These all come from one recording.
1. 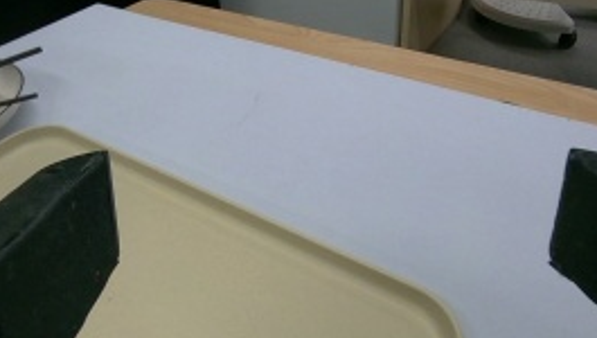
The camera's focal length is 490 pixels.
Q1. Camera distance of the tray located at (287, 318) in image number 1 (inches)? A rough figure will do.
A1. 10

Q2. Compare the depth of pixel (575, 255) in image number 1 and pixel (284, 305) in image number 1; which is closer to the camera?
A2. pixel (575, 255) in image number 1

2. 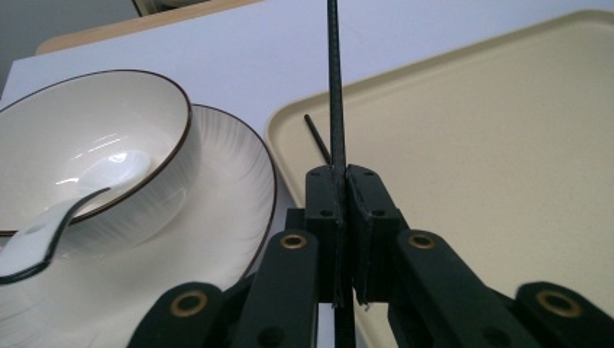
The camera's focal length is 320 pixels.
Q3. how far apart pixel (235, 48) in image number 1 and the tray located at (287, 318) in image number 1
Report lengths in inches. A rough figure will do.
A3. 13

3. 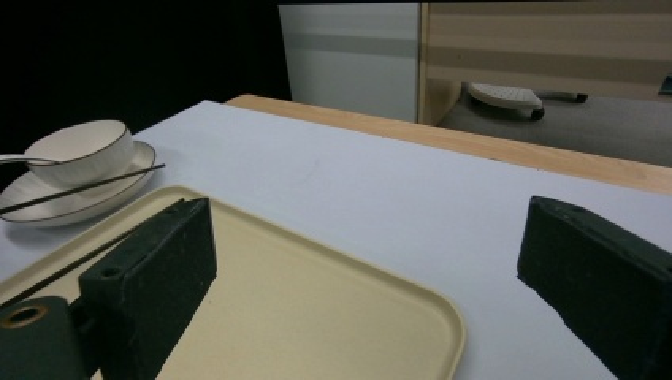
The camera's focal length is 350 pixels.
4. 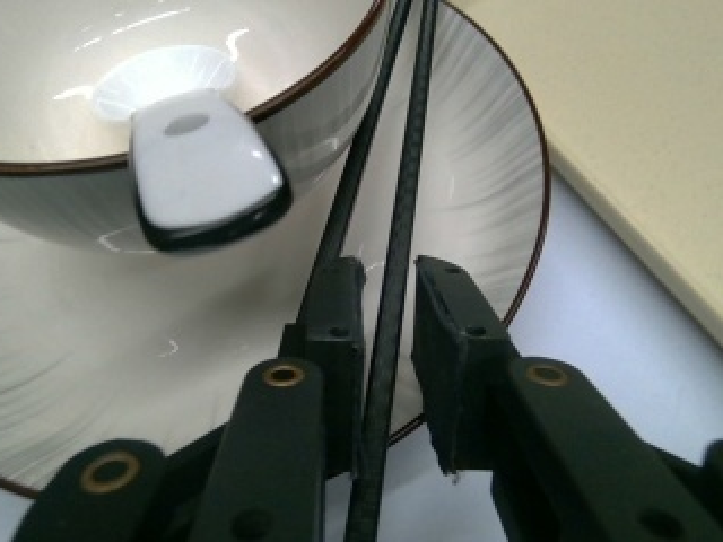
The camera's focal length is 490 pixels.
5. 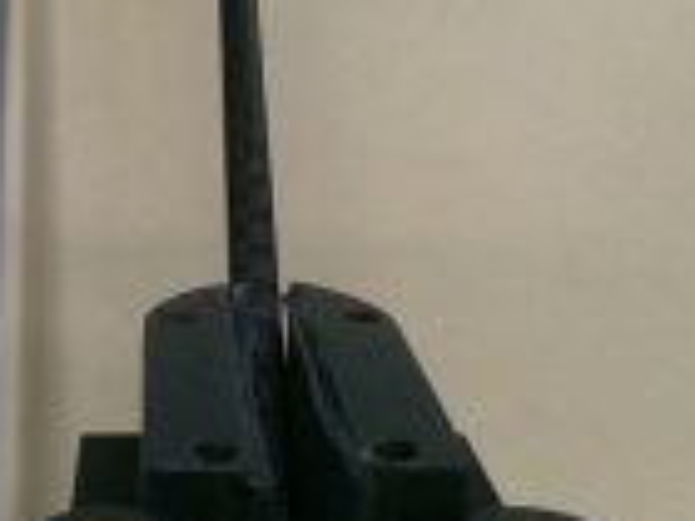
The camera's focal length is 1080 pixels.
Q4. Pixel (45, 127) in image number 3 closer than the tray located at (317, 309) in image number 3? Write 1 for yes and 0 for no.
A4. 0

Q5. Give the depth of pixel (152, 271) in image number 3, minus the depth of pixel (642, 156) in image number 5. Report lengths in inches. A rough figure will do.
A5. -5

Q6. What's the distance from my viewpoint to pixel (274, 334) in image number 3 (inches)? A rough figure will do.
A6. 10

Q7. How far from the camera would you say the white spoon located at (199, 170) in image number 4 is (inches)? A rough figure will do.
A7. 2

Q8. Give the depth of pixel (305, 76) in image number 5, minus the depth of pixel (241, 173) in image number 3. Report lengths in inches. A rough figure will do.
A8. -10

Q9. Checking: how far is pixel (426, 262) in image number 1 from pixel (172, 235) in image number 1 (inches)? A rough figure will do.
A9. 6

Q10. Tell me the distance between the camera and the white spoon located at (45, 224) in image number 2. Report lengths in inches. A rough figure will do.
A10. 4

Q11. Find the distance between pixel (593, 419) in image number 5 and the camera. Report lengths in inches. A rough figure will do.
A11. 6

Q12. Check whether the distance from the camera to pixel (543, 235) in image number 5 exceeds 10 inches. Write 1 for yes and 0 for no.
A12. 0

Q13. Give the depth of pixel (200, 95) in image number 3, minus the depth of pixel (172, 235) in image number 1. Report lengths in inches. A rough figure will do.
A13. 41

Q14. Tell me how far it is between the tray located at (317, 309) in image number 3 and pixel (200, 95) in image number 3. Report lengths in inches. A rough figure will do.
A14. 51

